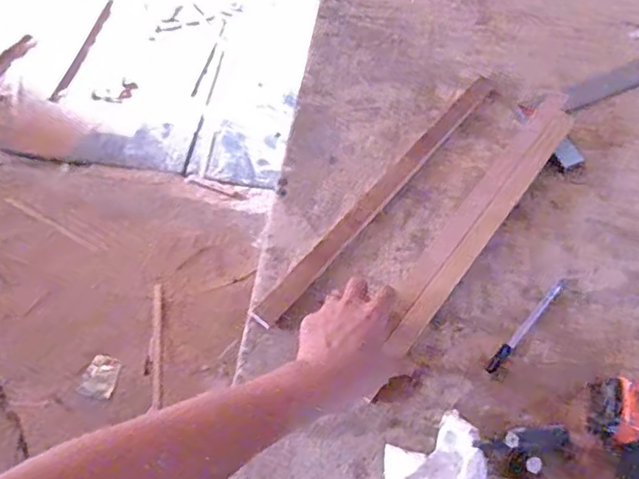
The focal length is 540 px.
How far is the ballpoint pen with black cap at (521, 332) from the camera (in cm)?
62.8
